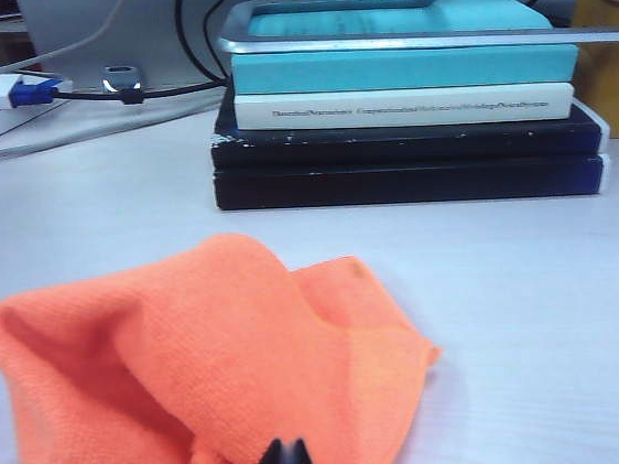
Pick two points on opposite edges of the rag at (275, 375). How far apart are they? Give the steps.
True span ~ 16.8 cm
Edges: (3, 375), (425, 375)
Span in the image = 425 - 3 = 422 px
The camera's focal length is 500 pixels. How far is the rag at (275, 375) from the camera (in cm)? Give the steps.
Distance from the camera = focal length * true span / span in the image = 500 * 16.8 / 422 = 19.9 cm
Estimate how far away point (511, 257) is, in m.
0.329
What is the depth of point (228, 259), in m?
0.217
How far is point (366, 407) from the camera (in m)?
0.221
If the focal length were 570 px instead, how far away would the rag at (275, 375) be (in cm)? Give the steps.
Distance from the camera = focal length * true span / span in the image = 570 * 16.8 / 422 = 22.7 cm
